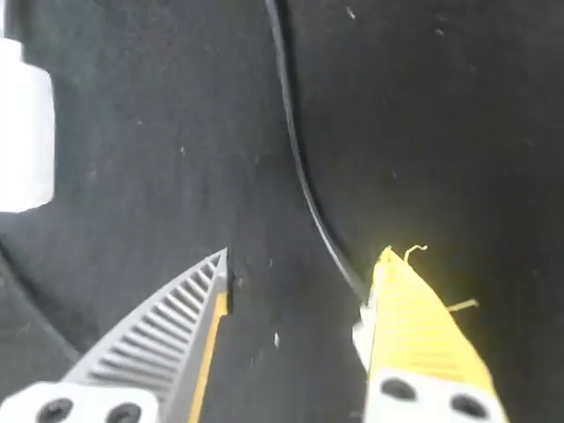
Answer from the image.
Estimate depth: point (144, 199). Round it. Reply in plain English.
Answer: Roughly 16 centimeters.
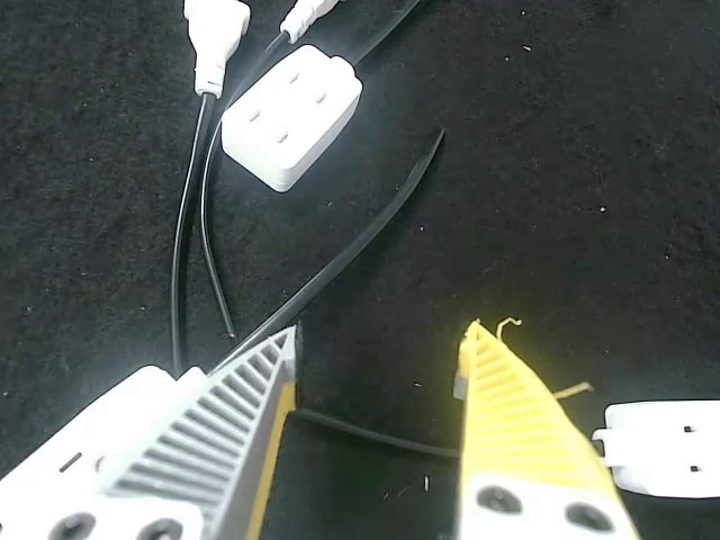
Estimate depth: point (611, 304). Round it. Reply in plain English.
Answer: Roughly 19 centimeters.
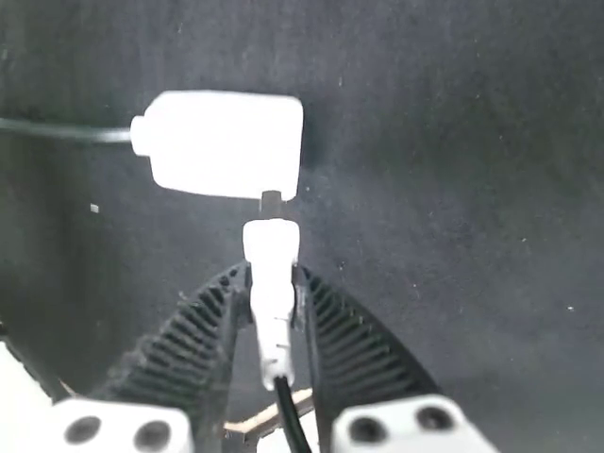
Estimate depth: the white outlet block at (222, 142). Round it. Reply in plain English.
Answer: Roughly 14 centimeters.
